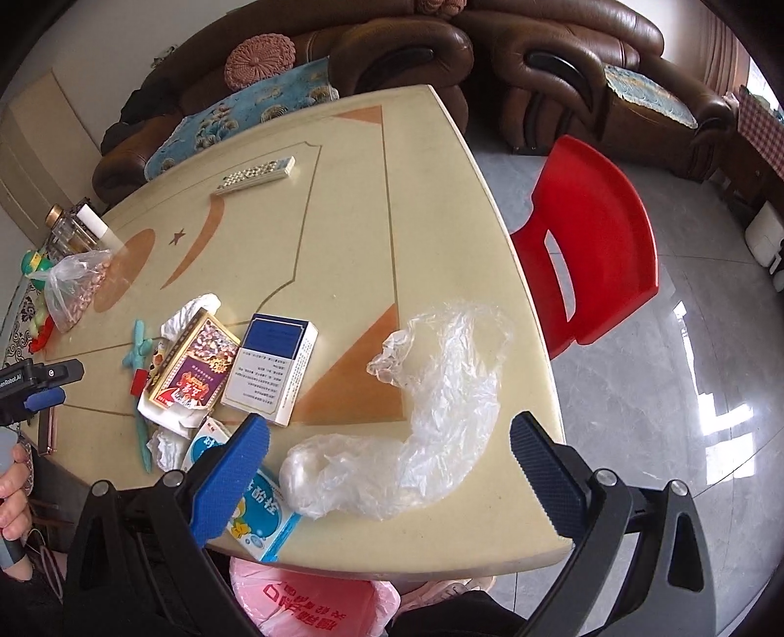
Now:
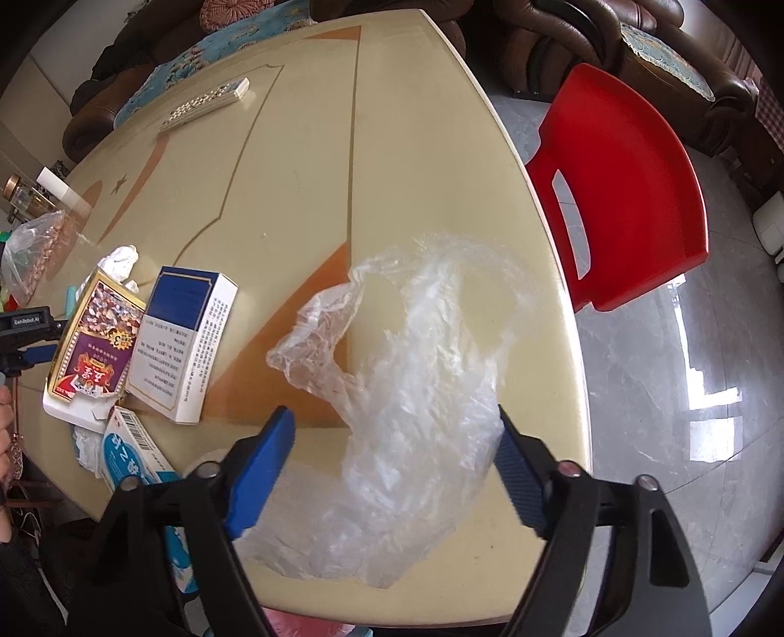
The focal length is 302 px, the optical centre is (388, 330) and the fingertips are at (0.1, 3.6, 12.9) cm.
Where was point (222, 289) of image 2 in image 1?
[310, 332]
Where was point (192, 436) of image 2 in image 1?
[279, 435]
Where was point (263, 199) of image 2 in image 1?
[328, 269]
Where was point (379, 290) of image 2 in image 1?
[424, 333]
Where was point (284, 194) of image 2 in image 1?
[345, 267]
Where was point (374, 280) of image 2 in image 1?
[421, 327]
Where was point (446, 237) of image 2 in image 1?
[463, 301]
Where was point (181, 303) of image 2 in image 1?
[276, 340]
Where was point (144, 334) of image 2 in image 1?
[241, 362]
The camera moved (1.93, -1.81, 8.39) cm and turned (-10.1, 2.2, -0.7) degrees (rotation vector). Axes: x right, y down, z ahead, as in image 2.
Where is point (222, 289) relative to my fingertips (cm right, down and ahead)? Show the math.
Same point in image 1: (310, 332)
Lens distortion: too large to triangulate
Depth ≈ 14.6 cm
Right of the camera ≈ -9.1 cm
Down from the camera ≈ -2.3 cm
From the fingertips = (right, down, depth) − fingertips = (-9.1, -2.3, 14.6) − (0.1, 3.6, 12.9) = (-9.2, -5.9, 1.7) cm
If I closed now, would that point be between the fingertips? no
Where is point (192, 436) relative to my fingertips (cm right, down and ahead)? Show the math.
Same point in image 1: (279, 435)
Lens distortion: too large to triangulate
Depth ≈ 14.1 cm
Right of the camera ≈ -11.5 cm
Down from the camera ≈ 6.2 cm
From the fingertips = (right, down, depth) − fingertips = (-11.5, 6.2, 14.1) − (0.1, 3.6, 12.9) = (-11.6, 2.6, 1.2) cm
If I closed now, would that point be between the fingertips? no
